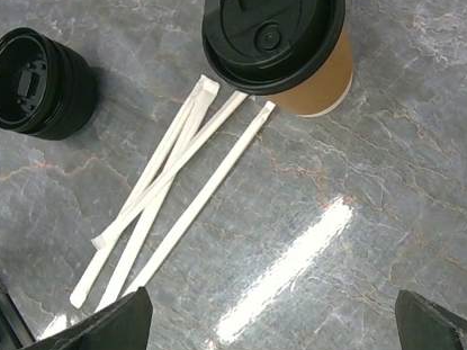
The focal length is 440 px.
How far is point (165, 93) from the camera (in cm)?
39.6
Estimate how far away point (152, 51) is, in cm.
40.5
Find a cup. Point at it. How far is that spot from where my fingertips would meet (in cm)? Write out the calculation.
Where the fingertips would meet: at (272, 302), depth ≈ 14.9 cm
Cup: at (38, 84), depth ≈ 39.5 cm
Ahead = object depth - fingertip depth = 39.5 - 14.9 = 24.6 cm
Right of the fingertips ≈ -21.5 cm
Down from the fingertips ≈ -16.2 cm
Distance = √(ahead² + right² + down²) = √(24.6² + (-21.5)² + (-16.2)²) = 36.5 cm
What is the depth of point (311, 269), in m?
0.332
